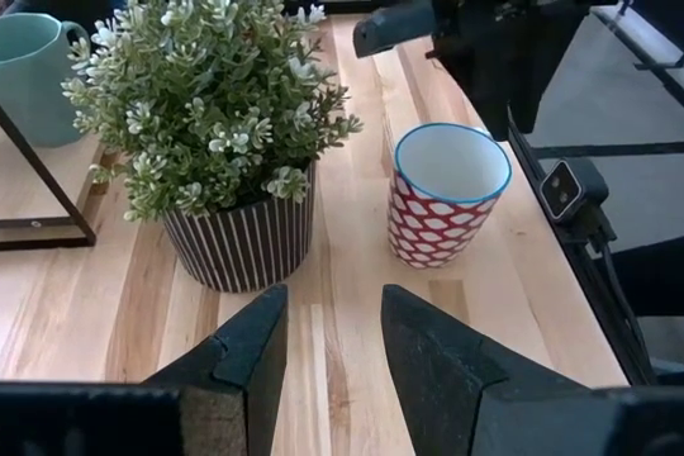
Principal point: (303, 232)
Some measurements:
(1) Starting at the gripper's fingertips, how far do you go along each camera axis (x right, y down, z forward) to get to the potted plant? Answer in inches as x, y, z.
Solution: (-2.5, -3.7, 4.4)
